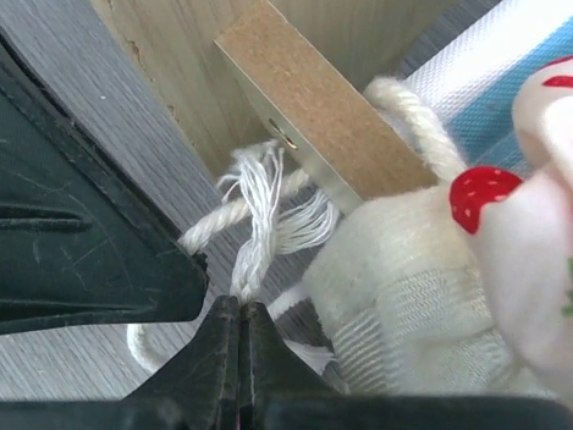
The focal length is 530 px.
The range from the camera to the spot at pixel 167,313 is 122 mm.
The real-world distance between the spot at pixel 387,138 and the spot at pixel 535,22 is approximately 50 mm.
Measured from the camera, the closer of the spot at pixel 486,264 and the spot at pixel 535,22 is the spot at pixel 486,264.
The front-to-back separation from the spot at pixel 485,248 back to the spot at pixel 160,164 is 154 mm.
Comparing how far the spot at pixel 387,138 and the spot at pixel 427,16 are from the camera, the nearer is the spot at pixel 387,138.
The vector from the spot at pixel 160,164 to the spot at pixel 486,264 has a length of 176 mm.
